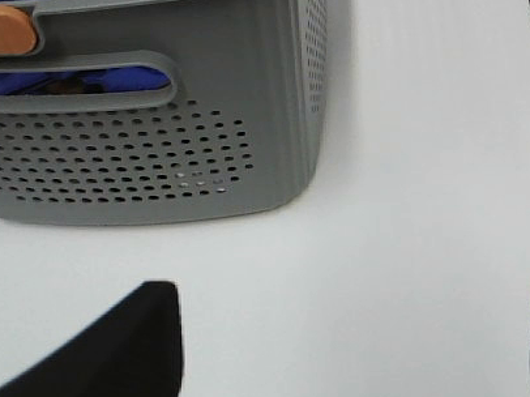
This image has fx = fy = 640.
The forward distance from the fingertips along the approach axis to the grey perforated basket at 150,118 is 227 mm.
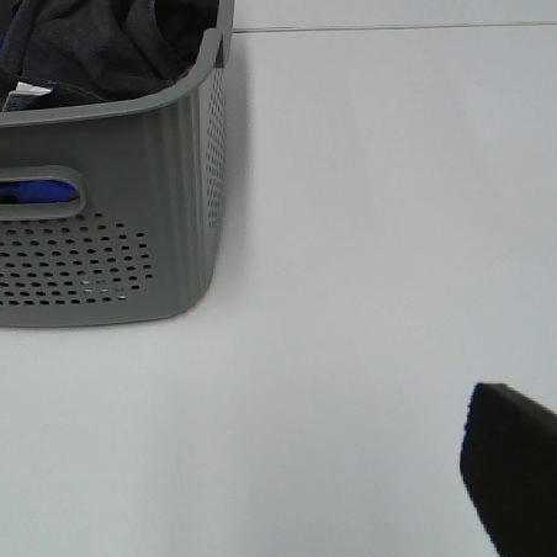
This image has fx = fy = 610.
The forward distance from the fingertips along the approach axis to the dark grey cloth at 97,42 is 429 mm.
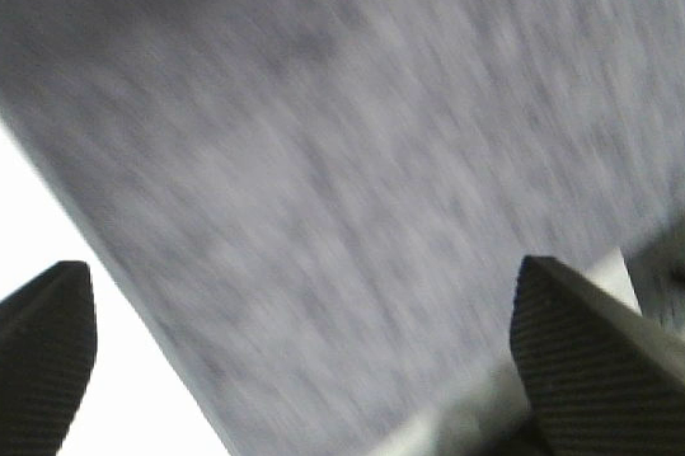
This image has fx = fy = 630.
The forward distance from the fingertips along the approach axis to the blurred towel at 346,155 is 158 mm.
